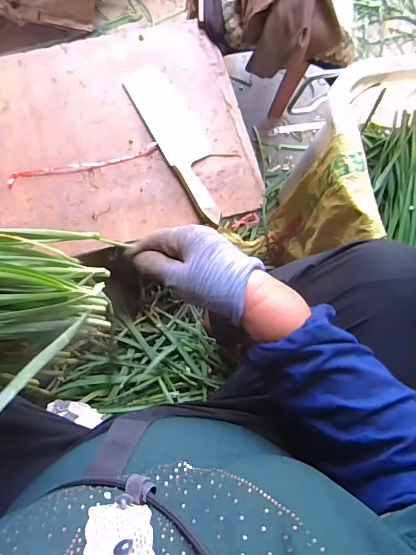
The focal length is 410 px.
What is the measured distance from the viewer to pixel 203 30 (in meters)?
0.705

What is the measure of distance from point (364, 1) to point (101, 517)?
129.3 centimetres

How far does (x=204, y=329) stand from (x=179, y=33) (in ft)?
1.698

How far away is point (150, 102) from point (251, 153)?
18.2cm

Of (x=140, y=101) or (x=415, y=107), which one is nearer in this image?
(x=140, y=101)

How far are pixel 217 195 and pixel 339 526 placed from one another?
504 millimetres

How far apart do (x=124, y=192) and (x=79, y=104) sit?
0.166 meters

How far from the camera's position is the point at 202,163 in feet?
2.143

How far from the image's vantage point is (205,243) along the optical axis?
1.220ft

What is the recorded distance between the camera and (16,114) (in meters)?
0.632

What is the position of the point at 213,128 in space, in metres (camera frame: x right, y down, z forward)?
(0.007, -0.242, 0.670)

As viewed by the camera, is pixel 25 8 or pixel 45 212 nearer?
pixel 45 212

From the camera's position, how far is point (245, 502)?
242 millimetres

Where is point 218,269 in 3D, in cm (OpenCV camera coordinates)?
(0.9, -0.7, 36.2)

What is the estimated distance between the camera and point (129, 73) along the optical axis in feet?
2.190

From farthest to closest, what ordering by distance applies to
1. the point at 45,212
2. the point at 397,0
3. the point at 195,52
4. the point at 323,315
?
the point at 397,0 → the point at 195,52 → the point at 45,212 → the point at 323,315

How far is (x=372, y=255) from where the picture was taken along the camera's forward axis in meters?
0.467

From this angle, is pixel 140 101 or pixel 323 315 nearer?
pixel 323 315

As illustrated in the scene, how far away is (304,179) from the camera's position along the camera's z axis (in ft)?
2.221

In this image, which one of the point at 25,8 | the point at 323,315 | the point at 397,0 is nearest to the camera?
the point at 323,315

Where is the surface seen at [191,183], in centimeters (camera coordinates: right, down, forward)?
(-2.7, -14.5, 63.1)

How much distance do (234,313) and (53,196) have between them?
0.399 meters

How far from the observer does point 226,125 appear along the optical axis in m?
0.673
